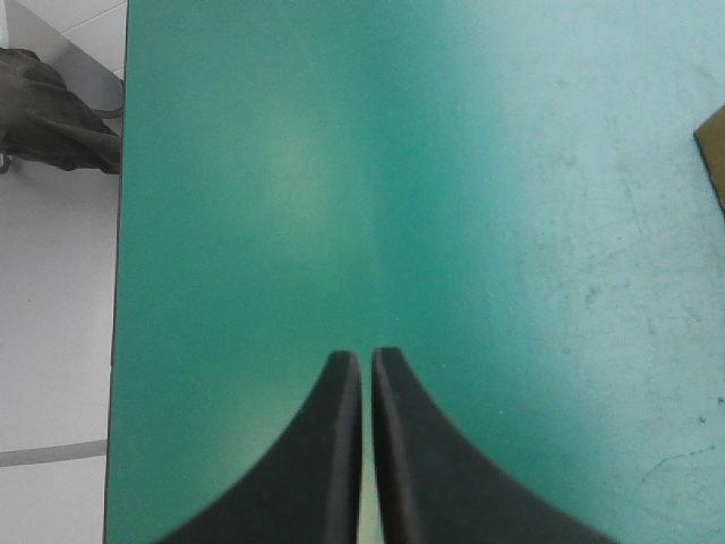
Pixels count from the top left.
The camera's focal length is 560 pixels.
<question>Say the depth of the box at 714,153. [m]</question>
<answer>0.31 m.</answer>
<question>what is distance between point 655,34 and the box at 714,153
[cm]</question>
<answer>Best guess: 9 cm.</answer>
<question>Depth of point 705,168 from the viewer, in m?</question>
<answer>I'd say 0.32 m.</answer>
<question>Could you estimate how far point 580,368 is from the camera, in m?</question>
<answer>It's 0.31 m away.</answer>
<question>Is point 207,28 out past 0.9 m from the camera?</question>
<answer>No</answer>
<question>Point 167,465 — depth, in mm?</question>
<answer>Close to 368 mm.</answer>
